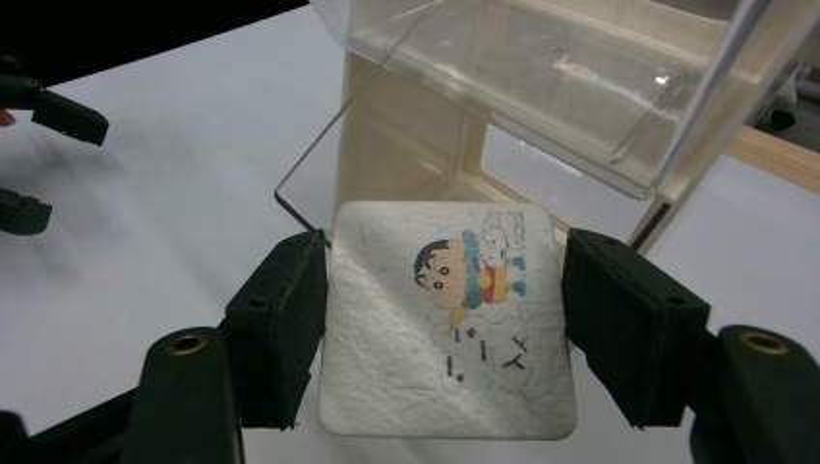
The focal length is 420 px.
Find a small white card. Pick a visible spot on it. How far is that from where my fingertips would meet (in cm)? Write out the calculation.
Where the fingertips would meet: pixel (442, 256), depth: about 11.2 cm
Small white card: pixel (445, 352), depth: about 8.4 cm
Forward = object depth - fingertip depth = 8.4 - 11.2 = -2.8 cm
Right of the fingertips: about -0.2 cm
Down from the fingertips: about 1.8 cm
Distance = sqrt(forward^2 + right^2 + down^2) = sqrt((-2.8)^2 + (-0.2)^2 + 1.8^2) = 3.3 cm
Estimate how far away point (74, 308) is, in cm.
23.1
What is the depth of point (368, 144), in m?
0.22
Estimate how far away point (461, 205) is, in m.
0.10
